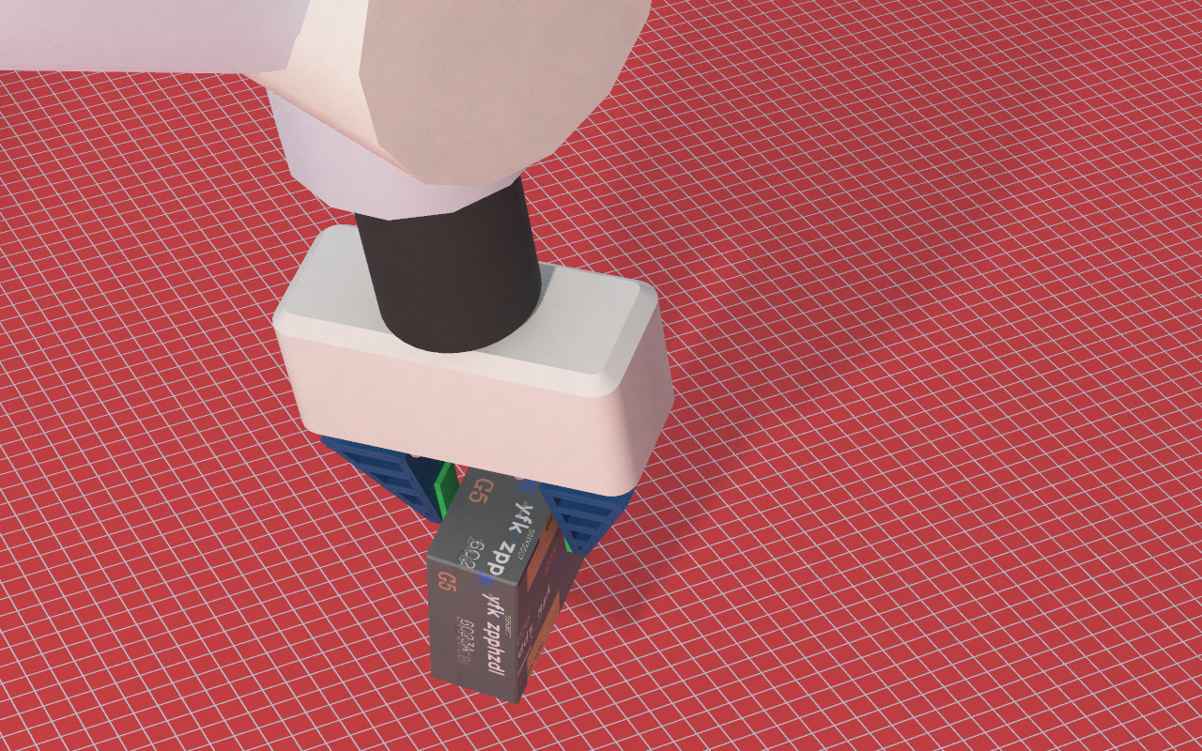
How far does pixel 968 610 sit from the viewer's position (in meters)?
1.19

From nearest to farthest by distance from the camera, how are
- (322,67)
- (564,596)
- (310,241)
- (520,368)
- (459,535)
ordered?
1. (322,67)
2. (520,368)
3. (459,535)
4. (564,596)
5. (310,241)

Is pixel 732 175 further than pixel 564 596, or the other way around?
pixel 732 175

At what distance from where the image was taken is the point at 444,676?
1056mm

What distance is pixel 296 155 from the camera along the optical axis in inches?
35.01

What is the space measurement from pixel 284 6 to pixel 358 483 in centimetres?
47.2

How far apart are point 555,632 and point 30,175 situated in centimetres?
38.3

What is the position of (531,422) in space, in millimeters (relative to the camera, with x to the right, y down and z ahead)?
(-20, 14, 961)

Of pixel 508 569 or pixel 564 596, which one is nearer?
pixel 508 569

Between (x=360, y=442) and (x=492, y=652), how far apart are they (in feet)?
0.28

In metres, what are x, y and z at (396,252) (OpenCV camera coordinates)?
(-0.057, -0.034, 0.921)

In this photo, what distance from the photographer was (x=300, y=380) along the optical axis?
0.99m

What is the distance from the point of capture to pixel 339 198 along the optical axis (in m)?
0.89

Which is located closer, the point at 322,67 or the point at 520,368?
the point at 322,67

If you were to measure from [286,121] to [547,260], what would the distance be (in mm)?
503

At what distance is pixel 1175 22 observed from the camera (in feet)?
5.06

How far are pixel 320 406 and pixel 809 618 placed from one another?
265mm

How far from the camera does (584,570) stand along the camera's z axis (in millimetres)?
1213

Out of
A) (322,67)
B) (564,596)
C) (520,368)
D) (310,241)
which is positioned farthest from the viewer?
(310,241)

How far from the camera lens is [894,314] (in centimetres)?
134.7

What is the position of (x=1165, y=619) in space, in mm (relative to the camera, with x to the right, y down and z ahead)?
(203, 88, 1191)

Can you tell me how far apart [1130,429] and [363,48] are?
0.56 meters

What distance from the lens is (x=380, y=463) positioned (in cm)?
102.5
